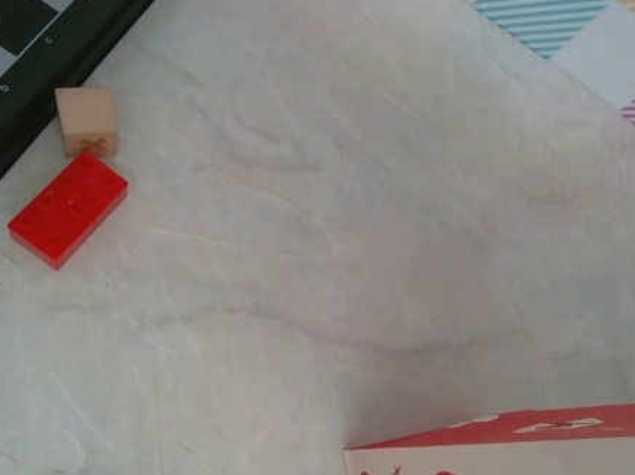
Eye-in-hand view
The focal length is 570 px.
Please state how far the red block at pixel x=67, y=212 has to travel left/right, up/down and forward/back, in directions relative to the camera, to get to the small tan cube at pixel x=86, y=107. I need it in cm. 0.7 centimetres right, then 6.1 centimetres up, then 0.7 centimetres forward
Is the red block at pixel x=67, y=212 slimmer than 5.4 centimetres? Yep
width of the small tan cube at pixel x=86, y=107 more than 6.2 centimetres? Nope
